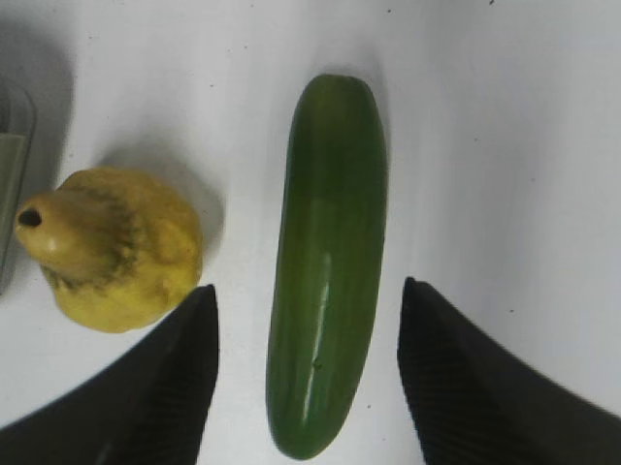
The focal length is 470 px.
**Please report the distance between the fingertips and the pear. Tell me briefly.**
Measured from the fingertips, the pear is 9.1 cm away.

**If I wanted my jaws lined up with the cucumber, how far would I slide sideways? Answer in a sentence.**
Relative to the jaws, the side-to-side position of the cucumber is 0.8 cm to the right.

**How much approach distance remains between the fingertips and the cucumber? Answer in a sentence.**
The forward distance from the fingertips along the gripper's pointing direction to the cucumber is 7.1 cm.

